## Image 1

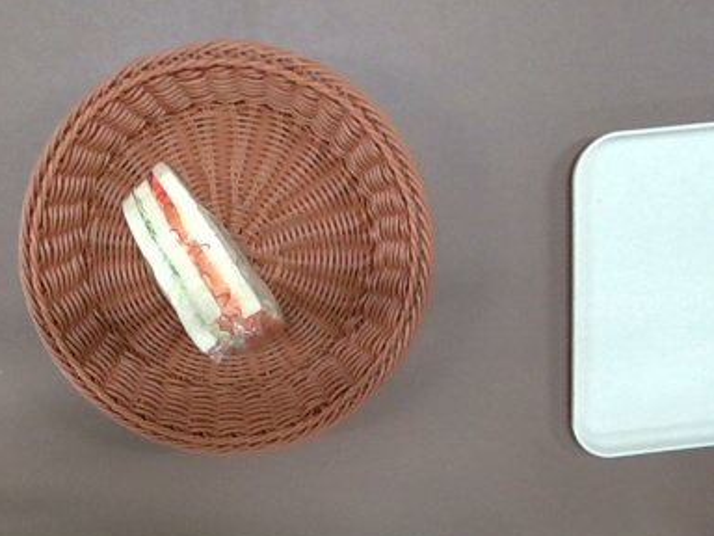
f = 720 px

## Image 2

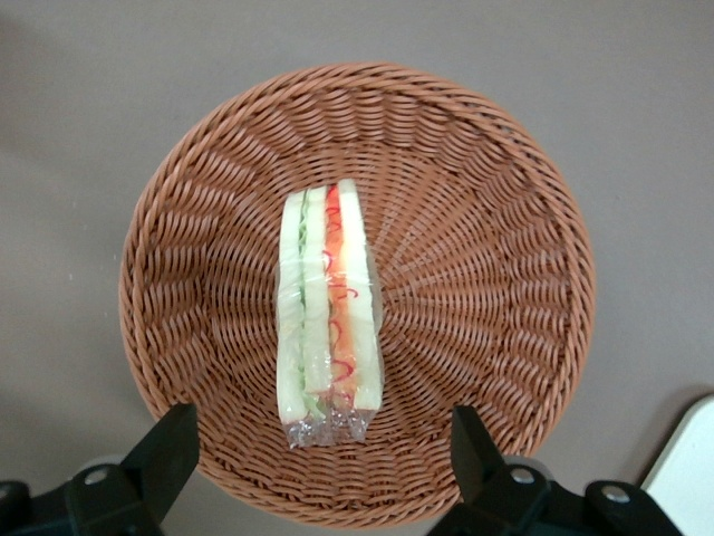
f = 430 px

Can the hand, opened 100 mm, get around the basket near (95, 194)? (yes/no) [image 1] no
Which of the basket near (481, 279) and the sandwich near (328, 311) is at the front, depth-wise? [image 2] sandwich
